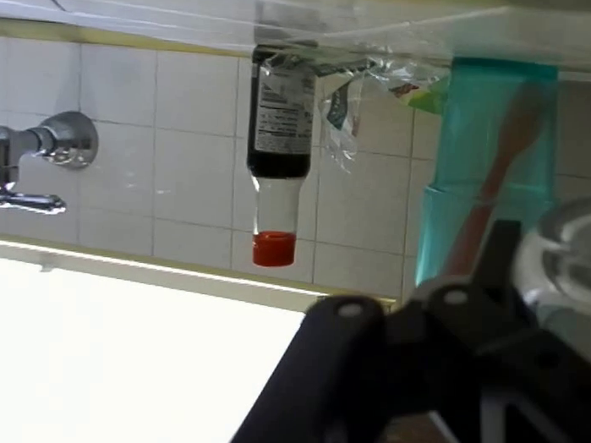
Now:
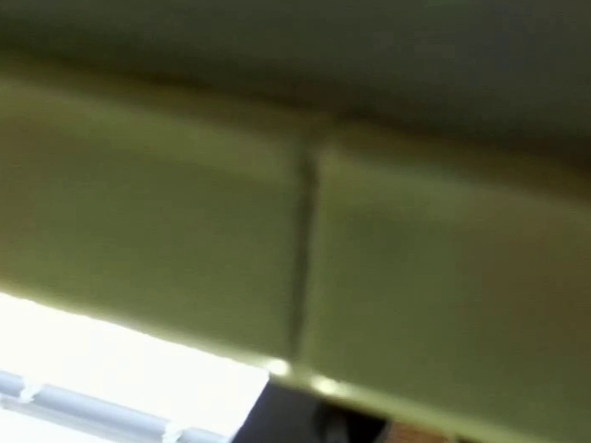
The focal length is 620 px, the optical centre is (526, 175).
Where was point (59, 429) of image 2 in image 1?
out of view
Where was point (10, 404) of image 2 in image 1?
out of view
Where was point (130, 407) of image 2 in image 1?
out of view
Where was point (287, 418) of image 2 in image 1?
on the gripper
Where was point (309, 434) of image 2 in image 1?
on the gripper
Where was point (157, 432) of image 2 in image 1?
out of view
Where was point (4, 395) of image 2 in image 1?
out of view
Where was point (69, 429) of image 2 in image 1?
out of view
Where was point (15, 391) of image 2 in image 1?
out of view
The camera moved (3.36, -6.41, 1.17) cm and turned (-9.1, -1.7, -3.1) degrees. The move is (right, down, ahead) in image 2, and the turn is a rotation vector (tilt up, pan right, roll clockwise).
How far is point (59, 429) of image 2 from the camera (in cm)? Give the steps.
In image 1: out of view, so can't triangulate
Estimated depth ≈ 93.7 cm
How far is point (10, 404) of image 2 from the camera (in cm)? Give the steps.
In image 1: out of view, so can't triangulate
Estimated depth ≈ 94.2 cm
